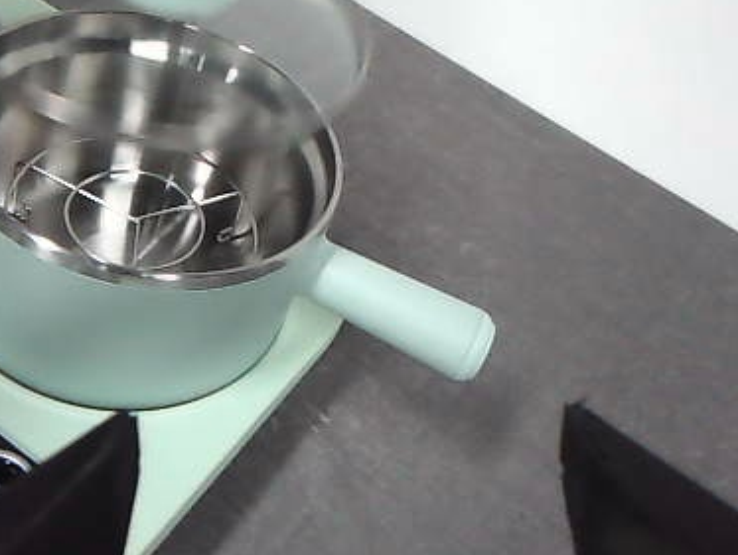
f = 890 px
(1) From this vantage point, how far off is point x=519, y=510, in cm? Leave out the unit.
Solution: 46.5
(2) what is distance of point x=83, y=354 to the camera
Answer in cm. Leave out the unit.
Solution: 33.5
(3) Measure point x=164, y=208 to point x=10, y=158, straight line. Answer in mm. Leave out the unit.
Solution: 74
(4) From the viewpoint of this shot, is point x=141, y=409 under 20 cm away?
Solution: no
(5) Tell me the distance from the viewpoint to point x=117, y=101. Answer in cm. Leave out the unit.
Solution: 39.4
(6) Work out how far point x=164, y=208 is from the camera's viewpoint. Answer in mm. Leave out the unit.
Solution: 412
